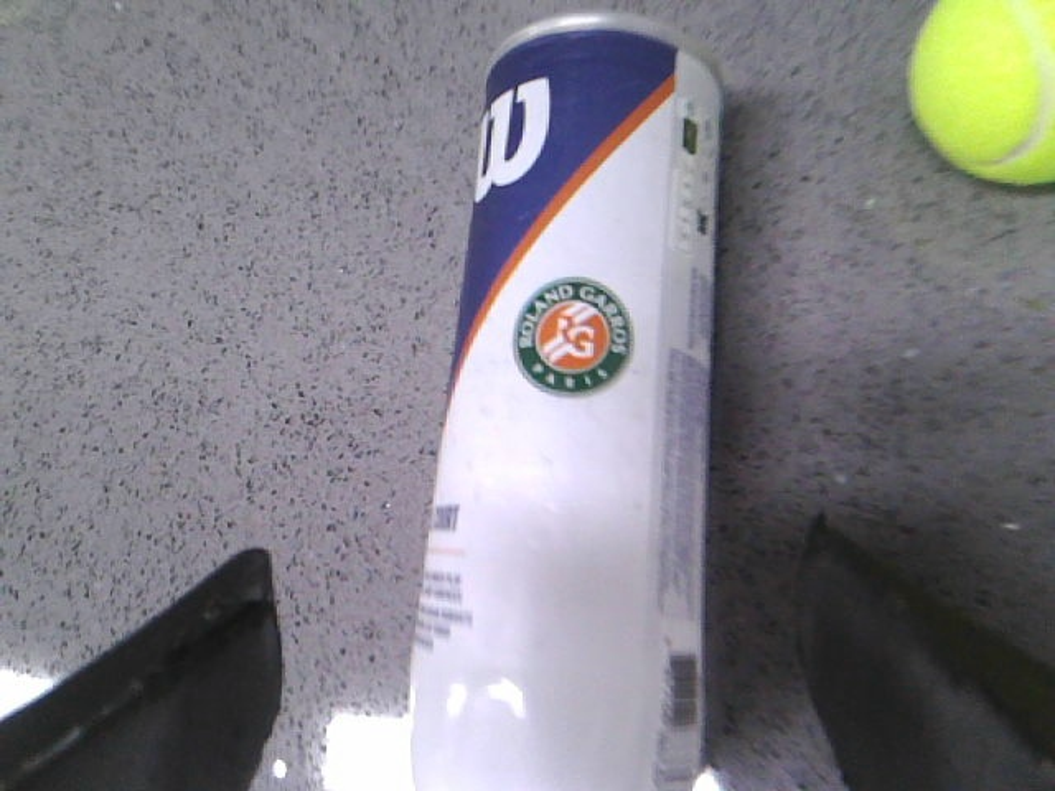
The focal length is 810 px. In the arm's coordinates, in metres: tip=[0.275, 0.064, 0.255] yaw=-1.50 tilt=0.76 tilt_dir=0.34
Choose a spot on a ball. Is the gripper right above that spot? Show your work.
Ball: pixel (983, 56)
Where the gripper would land: (622, 630)
Offset right in the image ≈ 0.103 m
Offset up in the image ≈ 0.144 m
Image right, in the arm's axes = (cos(yaw), sin(yaw)) = (cos(-1.50), sin(-1.50)) = (0.071, -0.997)
Image up, in the arm's axes = (-sin(yaw), cos(yaw)) = (0.997, 0.071)
Move = offset right · image right + offset up · image up = 0.103 · (0.071, -0.997) + 0.144 · (0.997, 0.071) = (0.151, -0.092) m
Target = tip + move = (0.275, 0.064) + (0.151, -0.092) = (0.426, -0.028) m
Length of the move = √(0.151² + (-0.092)²) = 0.177 m
Lined up (within 0.02 m)? 0.177 ≥ 0.02, so no
